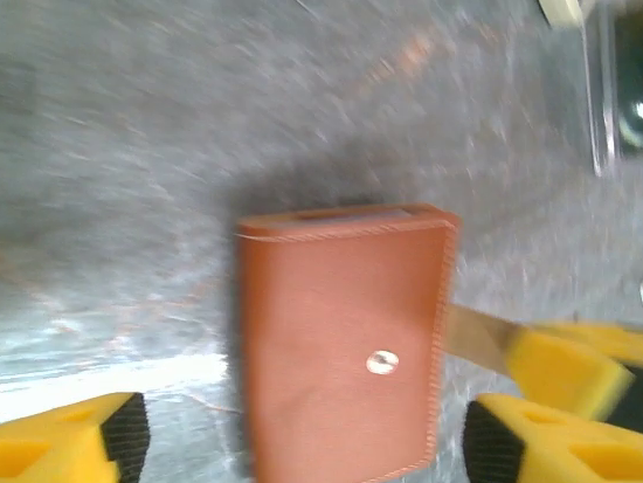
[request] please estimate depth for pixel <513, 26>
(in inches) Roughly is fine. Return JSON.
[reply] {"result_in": 8}
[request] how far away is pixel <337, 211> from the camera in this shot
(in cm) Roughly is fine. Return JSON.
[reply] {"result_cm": 16}
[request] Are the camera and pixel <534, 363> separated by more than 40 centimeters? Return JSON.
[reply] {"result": false}
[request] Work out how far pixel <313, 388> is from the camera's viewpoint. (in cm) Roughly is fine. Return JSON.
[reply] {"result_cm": 15}
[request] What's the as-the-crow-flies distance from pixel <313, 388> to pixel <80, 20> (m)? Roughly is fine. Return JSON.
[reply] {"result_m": 0.13}
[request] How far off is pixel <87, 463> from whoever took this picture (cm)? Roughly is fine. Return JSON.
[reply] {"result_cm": 7}
